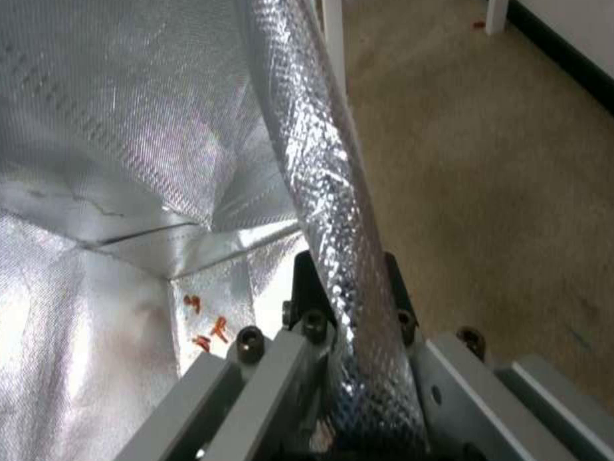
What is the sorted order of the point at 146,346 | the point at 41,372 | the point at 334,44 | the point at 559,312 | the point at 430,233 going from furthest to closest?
the point at 334,44, the point at 430,233, the point at 559,312, the point at 146,346, the point at 41,372

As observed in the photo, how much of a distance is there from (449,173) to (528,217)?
0.593ft

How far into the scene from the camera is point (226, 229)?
0.26 meters

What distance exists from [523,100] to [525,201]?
10.19 inches

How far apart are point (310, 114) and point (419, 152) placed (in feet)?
2.60

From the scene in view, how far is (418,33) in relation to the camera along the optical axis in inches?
41.47

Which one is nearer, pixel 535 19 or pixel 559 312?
pixel 559 312

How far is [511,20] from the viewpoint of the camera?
0.98 meters

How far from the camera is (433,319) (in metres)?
0.61

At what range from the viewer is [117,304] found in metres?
0.27

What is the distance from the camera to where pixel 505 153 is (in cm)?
76.6

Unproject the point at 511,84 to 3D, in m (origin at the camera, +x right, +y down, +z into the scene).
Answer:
(0.553, -0.296, 0.862)

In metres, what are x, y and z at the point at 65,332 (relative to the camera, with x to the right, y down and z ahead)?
(-0.177, 0.056, 0.236)

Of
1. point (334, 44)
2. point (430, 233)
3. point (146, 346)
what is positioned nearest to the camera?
point (146, 346)

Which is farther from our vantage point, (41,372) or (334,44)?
(334,44)

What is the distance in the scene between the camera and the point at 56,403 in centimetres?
22.4

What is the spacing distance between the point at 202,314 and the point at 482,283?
554 millimetres

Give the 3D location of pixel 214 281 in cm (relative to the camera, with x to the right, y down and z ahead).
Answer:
(-8.7, 3.6, 30.5)

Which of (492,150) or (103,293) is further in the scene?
(492,150)

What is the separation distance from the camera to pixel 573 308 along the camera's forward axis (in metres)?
0.58

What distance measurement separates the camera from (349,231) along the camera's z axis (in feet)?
0.31

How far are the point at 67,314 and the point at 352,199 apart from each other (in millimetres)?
244

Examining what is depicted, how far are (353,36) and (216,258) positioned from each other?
101.7 centimetres
